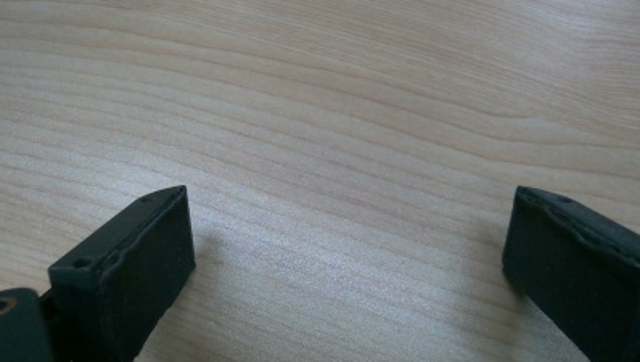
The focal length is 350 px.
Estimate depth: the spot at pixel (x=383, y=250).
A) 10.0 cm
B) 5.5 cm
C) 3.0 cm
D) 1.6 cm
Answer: A) 10.0 cm
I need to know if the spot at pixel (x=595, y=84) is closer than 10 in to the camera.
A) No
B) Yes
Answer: B) Yes
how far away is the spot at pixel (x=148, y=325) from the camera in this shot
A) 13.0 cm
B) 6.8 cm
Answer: B) 6.8 cm
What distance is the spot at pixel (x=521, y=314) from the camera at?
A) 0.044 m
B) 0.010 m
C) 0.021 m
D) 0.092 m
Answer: D) 0.092 m
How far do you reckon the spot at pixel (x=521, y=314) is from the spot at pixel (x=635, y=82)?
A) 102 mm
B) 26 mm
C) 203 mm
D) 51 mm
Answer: A) 102 mm
